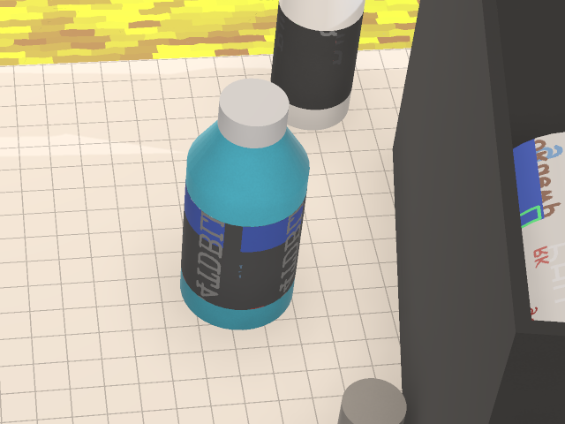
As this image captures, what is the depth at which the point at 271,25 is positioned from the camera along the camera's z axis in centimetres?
191.4

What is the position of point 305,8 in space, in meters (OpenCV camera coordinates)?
(0.012, -0.101, 0.800)

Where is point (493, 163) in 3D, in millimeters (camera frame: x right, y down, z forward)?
(71, -16, 548)

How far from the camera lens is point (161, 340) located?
0.754 metres

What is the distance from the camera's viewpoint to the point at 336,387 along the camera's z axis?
0.744 meters

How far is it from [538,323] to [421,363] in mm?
199

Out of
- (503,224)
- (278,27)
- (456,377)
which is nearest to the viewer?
(503,224)

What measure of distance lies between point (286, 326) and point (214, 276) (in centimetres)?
5.0

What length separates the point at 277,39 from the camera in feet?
2.727

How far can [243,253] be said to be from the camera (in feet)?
2.368

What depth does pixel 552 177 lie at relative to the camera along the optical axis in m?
0.686

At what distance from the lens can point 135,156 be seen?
83.4 cm

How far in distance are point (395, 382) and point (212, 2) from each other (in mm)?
1238

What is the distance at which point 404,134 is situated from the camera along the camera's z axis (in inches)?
31.65

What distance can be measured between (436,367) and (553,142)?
12.1cm

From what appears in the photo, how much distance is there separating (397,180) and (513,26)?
0.323ft

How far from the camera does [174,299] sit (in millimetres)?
771

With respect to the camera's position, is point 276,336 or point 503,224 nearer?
point 503,224

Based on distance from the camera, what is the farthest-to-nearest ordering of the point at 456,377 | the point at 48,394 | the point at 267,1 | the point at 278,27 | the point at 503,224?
1. the point at 267,1
2. the point at 278,27
3. the point at 48,394
4. the point at 456,377
5. the point at 503,224

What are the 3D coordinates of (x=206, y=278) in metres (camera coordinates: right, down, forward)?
(-0.035, 0.031, 0.742)

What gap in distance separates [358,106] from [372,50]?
0.047 metres

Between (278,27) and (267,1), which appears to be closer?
(278,27)
